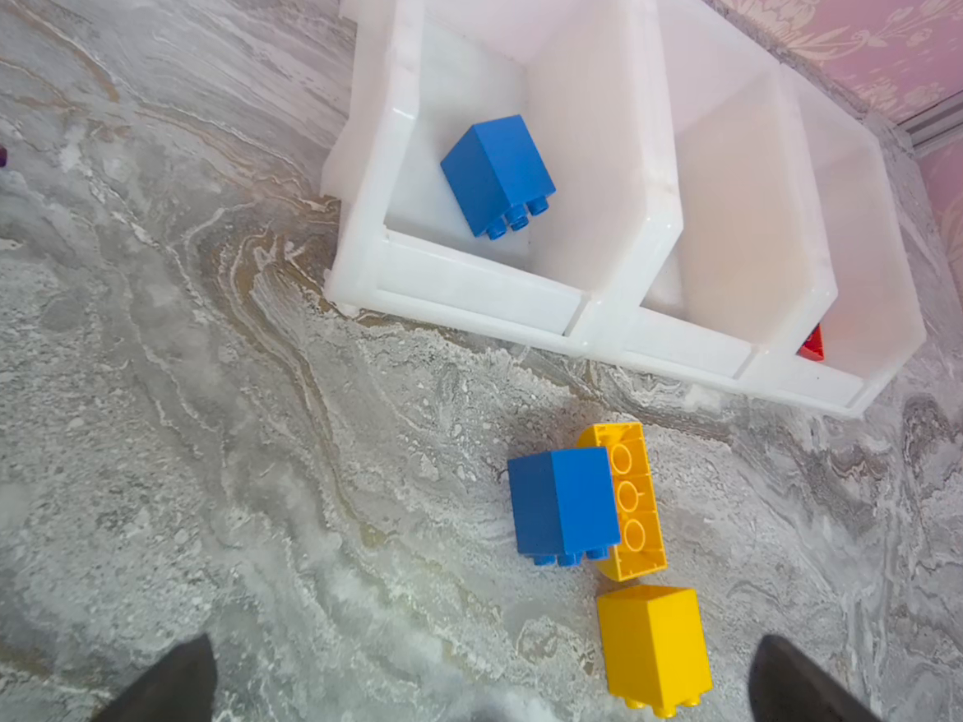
If this photo were flipped upside down, would the blue brick at (562, 488) appear below the yellow lego at (650, 618)?
Yes
Turn the image a quarter turn counterclockwise. Which of the yellow lego at (650, 618) or the blue lego at (497, 173) would then be further right?
The yellow lego
Which way, right or left, should the robot turn its wrist to bring the yellow lego at (650, 618) to the middle of the picture?
Right
Should I tell a person facing the camera to turn to their left from the blue lego at (497, 173) to find the yellow lego at (650, 618)?
Yes
A scanner reads this picture one horizontal line at a time, beginning with the top line. Which of the blue brick at (562, 488) or the blue lego at (497, 173) does it reach first?
The blue lego
